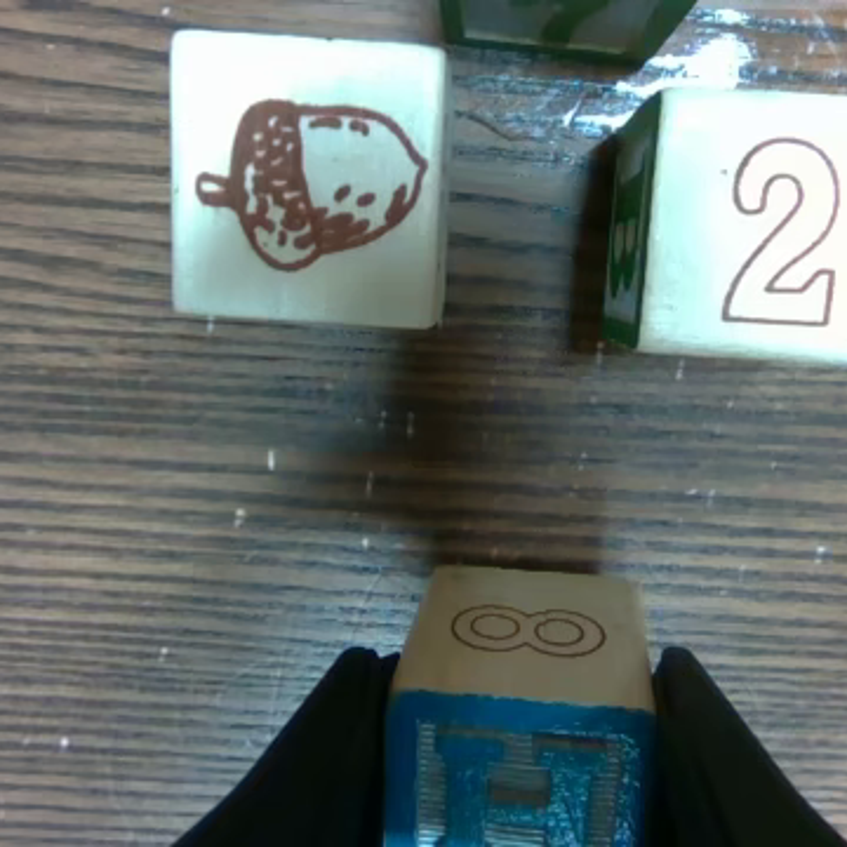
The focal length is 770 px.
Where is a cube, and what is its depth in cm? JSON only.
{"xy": [309, 116], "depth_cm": 8.1}
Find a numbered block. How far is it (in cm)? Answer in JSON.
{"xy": [768, 179], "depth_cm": 8.3}
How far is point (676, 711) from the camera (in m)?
0.075
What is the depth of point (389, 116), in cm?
8.2
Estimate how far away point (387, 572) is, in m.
0.123
